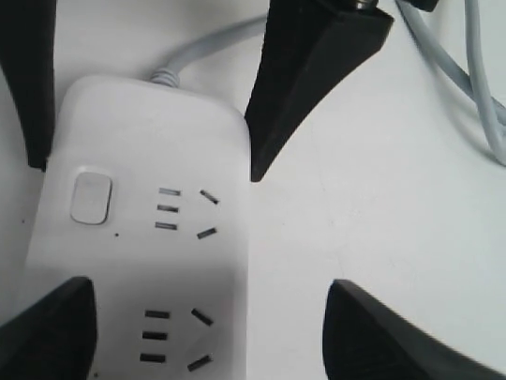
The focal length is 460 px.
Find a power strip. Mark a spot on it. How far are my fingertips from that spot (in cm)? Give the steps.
Where the fingertips would meet: pixel (211, 334), depth ≈ 12.0 cm
Power strip: pixel (142, 211), depth ≈ 15.1 cm
Ahead = object depth - fingertip depth = 15.1 - 12.0 = 3.1 cm
Right of the fingertips ≈ -2.2 cm
Down from the fingertips ≈ -3.2 cm
Distance = √(ahead² + right² + down²) = √(3.1² + (-2.2)² + (-3.2)²) = 5.0 cm
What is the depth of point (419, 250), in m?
0.208
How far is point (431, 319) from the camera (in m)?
0.197
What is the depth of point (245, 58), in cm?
22.2
